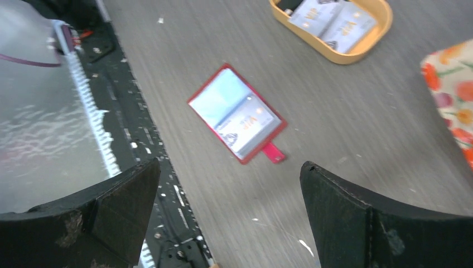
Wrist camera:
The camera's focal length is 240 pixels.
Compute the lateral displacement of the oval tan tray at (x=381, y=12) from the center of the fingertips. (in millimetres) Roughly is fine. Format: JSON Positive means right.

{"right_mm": 230}

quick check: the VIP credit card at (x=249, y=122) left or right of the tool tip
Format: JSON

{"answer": "right"}

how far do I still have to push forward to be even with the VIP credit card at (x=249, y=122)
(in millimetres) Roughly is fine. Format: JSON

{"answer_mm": 197}

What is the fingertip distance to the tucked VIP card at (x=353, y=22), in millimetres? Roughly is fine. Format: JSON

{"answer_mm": 367}

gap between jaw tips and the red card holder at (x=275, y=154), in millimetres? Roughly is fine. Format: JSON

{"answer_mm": 258}

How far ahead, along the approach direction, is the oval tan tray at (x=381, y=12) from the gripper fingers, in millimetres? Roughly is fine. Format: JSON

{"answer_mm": 297}

